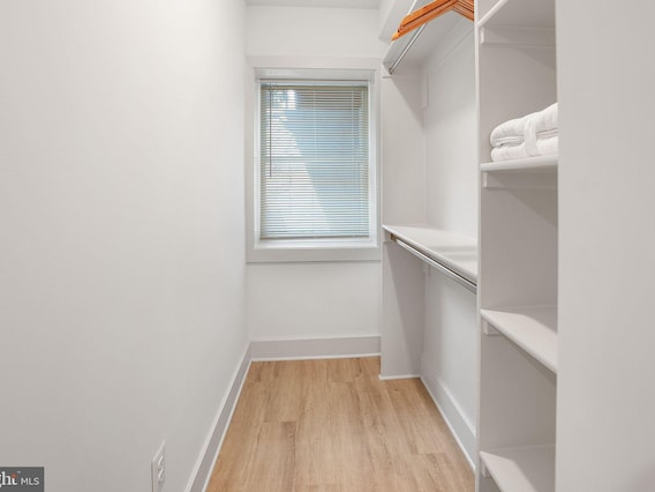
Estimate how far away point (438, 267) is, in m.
1.414
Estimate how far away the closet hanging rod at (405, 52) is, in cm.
209.7
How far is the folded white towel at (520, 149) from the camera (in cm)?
86.3
